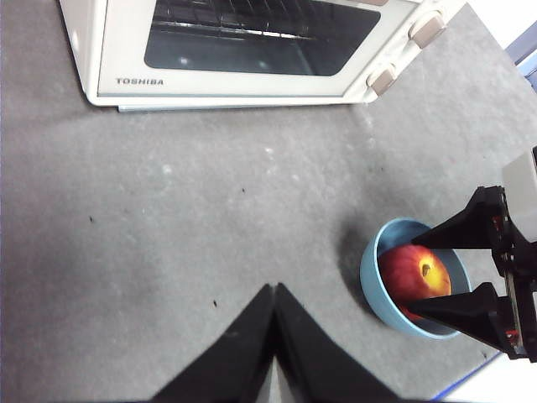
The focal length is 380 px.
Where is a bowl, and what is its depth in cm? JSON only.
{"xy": [398, 231], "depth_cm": 40.9}
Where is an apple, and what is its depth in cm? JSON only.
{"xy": [414, 274], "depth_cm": 36.1}
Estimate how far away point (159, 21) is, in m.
0.29
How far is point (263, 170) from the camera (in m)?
0.42
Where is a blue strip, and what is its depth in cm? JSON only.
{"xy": [456, 385], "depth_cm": 39.9}
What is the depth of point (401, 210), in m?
0.49
